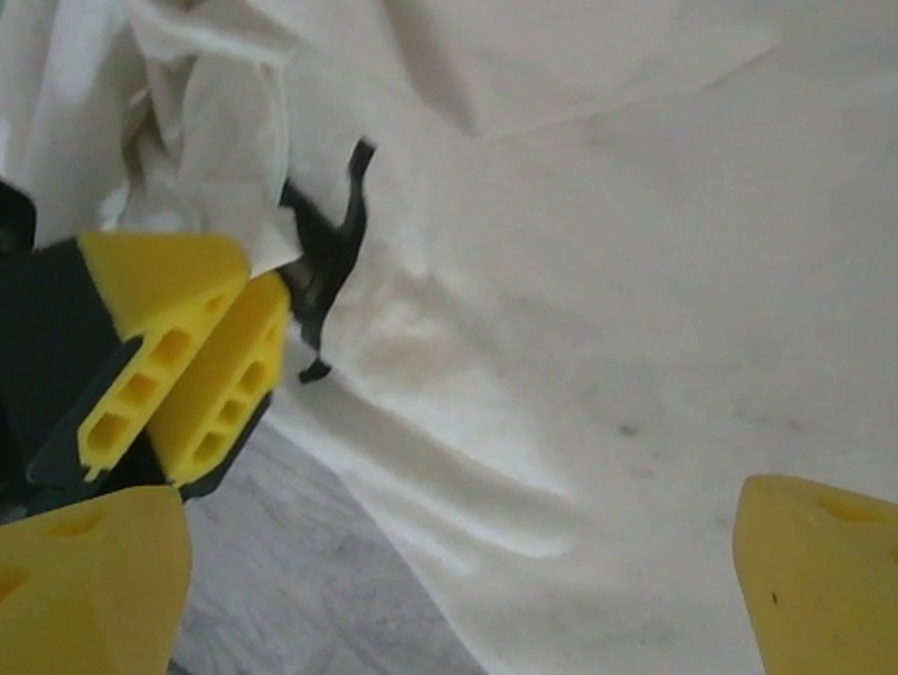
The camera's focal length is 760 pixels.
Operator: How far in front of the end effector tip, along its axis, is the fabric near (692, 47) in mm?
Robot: Roughly 78 millimetres
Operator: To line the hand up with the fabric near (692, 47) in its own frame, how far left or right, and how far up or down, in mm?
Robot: 46 millimetres to the right / 42 millimetres up
